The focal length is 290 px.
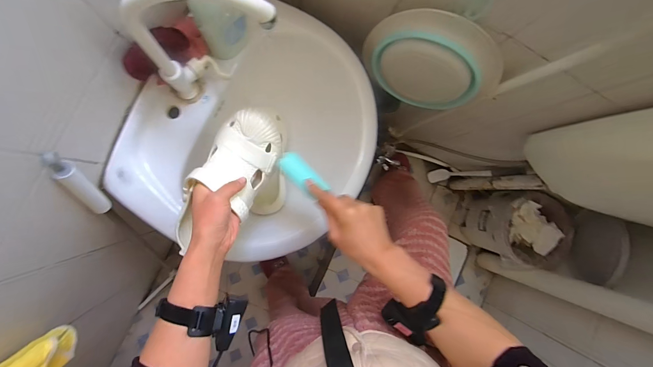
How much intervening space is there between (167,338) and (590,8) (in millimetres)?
721

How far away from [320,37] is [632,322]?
1122 mm

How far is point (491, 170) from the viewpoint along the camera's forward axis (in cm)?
100.2

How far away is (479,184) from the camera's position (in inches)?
42.64

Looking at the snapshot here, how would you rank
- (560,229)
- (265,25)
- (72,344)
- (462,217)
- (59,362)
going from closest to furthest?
(265,25) → (59,362) → (72,344) → (560,229) → (462,217)

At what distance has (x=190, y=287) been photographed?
1.234ft

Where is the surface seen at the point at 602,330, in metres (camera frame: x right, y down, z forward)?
(0.781, 0.418, 0.832)

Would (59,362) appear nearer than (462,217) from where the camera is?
Yes

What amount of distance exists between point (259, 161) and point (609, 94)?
0.653 m

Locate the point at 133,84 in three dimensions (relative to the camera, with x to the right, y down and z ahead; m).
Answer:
(-0.331, -0.170, 0.505)

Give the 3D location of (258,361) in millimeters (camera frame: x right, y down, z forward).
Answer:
(-119, 309, 511)

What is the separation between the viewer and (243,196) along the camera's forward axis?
0.462 metres

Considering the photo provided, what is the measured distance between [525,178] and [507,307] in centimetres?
55.1

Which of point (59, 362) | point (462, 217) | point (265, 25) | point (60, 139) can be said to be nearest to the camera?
point (265, 25)

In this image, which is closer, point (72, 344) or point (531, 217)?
point (72, 344)

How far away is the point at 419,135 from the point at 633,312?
2.577 ft

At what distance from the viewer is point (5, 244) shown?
41.0 cm

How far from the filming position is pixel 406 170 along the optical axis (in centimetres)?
114.6

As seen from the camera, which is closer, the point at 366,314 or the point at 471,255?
the point at 366,314

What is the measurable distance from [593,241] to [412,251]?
0.667m

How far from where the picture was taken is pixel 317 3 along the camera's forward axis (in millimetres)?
686

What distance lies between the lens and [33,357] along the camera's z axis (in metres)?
0.470

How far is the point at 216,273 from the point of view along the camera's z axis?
1.320 ft
